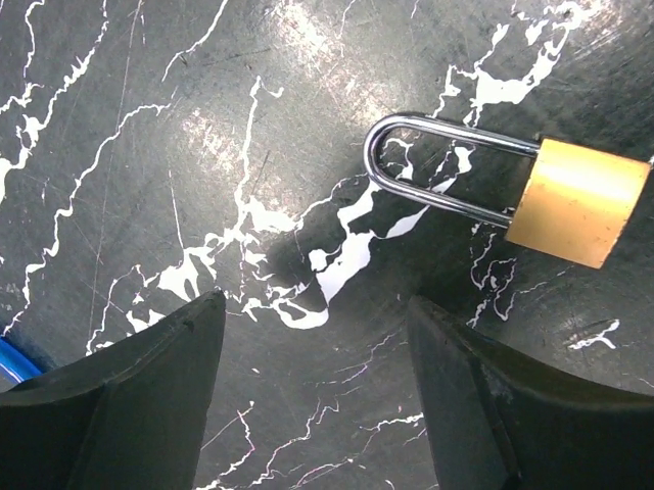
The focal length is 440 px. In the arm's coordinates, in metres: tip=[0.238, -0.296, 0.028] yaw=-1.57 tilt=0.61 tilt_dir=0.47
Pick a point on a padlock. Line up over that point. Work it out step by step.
Padlock: at (586, 183)
Going straight down, the gripper lands at: (325, 286)
Offset right in the picture ~ 0.073 m
Offset up in the picture ~ 0.046 m
Picture right, in the arm's axes = (cos(yaw), sin(yaw)) = (cos(-1.57), sin(-1.57)) = (0.001, -1.000)
Picture up, in the arm's axes = (-sin(yaw), cos(yaw)) = (1.000, 0.001)
Move = offset right * picture right + offset up * picture up = 0.073 * (0.001, -1.000) + 0.046 * (1.000, 0.001) = (0.046, -0.073) m
Goal = tip + move = (0.238, -0.296) + (0.046, -0.073) = (0.284, -0.369) m
Distance to move = sqrt(0.046**2 + (-0.073)**2) = 0.086 m
Lined up already (within 0.02 m)? 0.086 >= 0.02, so no
